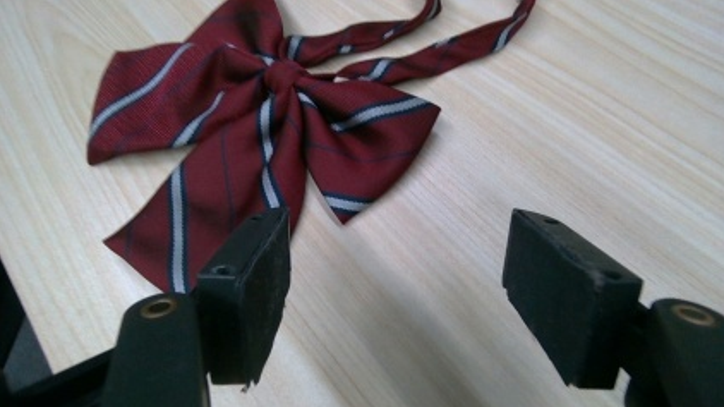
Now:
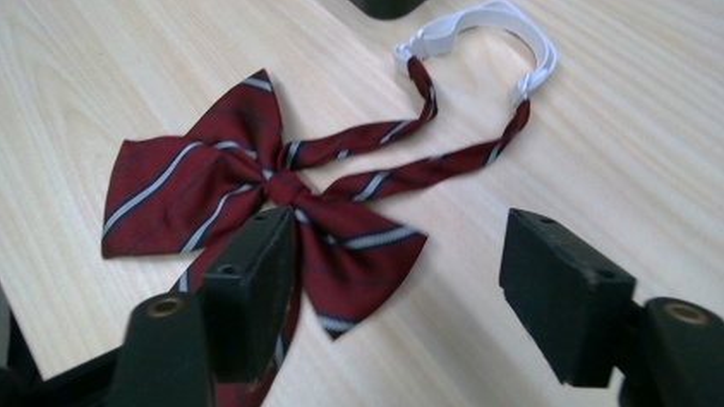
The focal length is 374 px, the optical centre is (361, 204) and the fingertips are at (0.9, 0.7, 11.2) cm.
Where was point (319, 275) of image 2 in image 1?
[325, 152]
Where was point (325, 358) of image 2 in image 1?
[334, 245]
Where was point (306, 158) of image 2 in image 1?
[308, 53]
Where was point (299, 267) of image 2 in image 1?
[303, 148]
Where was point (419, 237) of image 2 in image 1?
[433, 107]
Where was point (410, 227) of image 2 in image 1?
[423, 99]
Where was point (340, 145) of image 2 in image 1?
[342, 40]
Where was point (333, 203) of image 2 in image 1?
[338, 82]
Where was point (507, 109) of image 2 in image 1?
[511, 1]
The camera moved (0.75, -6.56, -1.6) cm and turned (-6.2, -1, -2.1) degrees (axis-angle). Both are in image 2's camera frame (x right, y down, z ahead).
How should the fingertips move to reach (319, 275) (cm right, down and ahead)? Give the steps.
Match in image 1: (325, 152)
Lens distortion: small
Corrected for the turn = (325, 152) rotated by (6.2, 1, 2.1) degrees = (334, 109)
Disparity in y = 109 - 275 = -166 px
Pixels from centre = 109 - 204 = -95 px
Depth = (focal length * move down - pixels from centre * move ahead) / disparity = (374 * (-6.56) - (-95) * (-1.6)) / (-166) = (-2453.44 - 152) / (-166) = -2605.44 / (-166) = 15.7 cm
Right of the camera = (x - centre x) * depth / focal length = (319 - 361) * 15.7 / 374 = -1.8 cm
Down from the camera = (y - centre y) * depth / focal length = (275 - 204) * 15.7 / 374 = 3.0 cm
From the fingertips = (right, down, depth) - fingertips = (-1.8, 3.0, 15.7) - (0.9, 0.7, 11.2) = (-2.7, 2.3, 4.5) cm
Between the fingers? no
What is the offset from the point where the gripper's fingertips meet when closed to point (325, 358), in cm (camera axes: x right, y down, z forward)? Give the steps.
Match in image 1: (334, 245)
Lens distortion: small
Corrected for the turn = (334, 245) rotated by (6.2, 1, 2.1) degrees = (340, 203)
Disparity in y = 203 - 358 = -155 px
Pixels from centre = 203 - 204 = -1 px
Depth = (focal length * move down - pixels from centre * move ahead) / disparity = (374 * (-6.56) - (-1) * (-1.6)) / (-155) = (-2453.44 - 1.6) / (-155) = -2455.04 / (-155) = 15.8 cm
Right of the camera = (x - centre x) * depth / focal length = (325 - 361) * 15.8 / 374 = -1.5 cm
Down from the camera = (y - centre y) * depth / focal length = (358 - 204) * 15.8 / 374 = 6.5 cm
From the fingertips = (right, down, depth) - fingertips = (-1.5, 6.5, 15.8) - (0.9, 0.7, 11.2) = (-2.4, 5.8, 4.6) cm
Between the fingers? no
